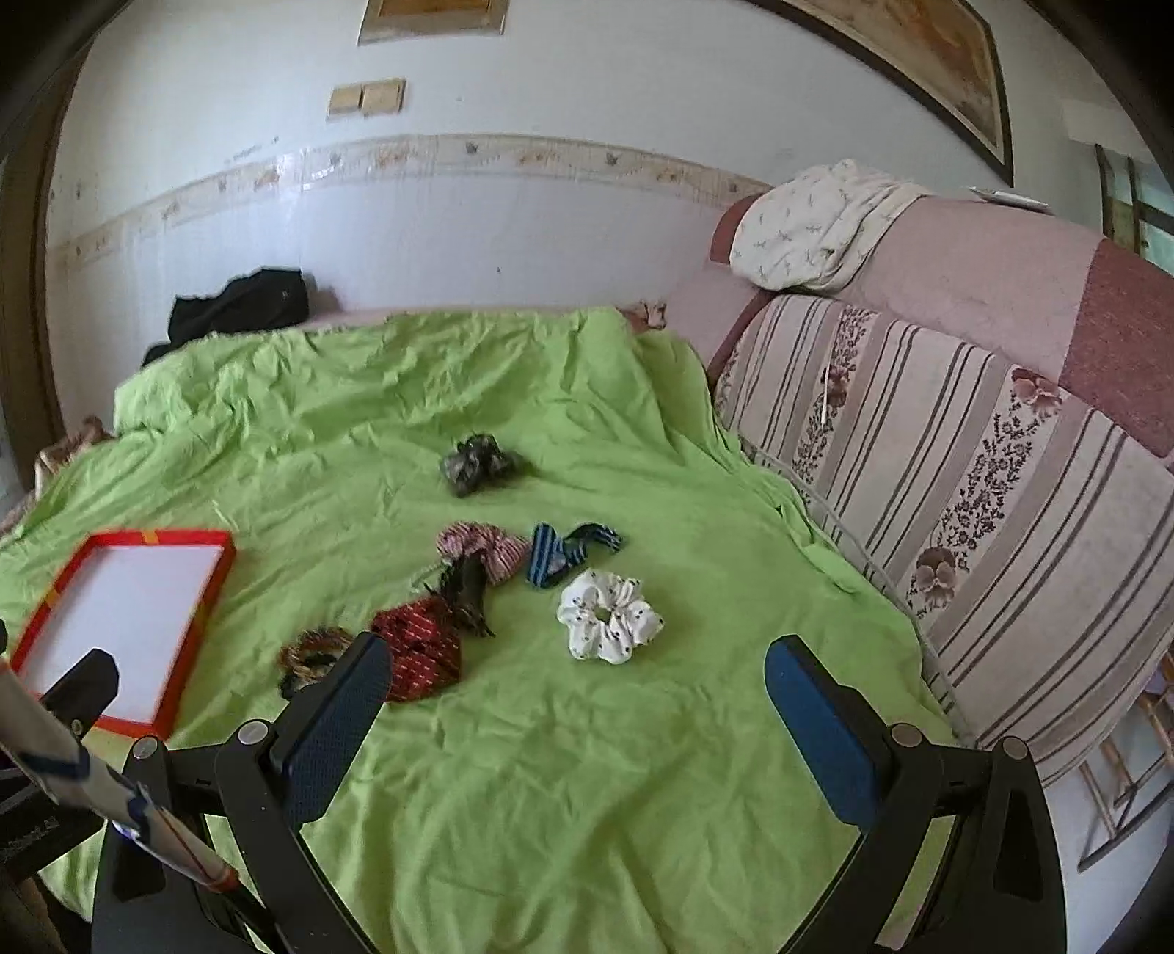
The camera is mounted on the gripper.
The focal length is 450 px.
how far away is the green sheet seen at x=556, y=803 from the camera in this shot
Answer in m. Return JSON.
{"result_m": 0.246}
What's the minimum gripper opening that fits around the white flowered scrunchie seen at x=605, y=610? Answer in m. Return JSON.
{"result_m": 0.072}
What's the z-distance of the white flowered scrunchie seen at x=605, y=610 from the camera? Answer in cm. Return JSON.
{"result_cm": 37.9}
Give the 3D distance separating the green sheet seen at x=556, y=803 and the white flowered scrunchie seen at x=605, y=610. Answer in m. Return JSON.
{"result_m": 0.172}
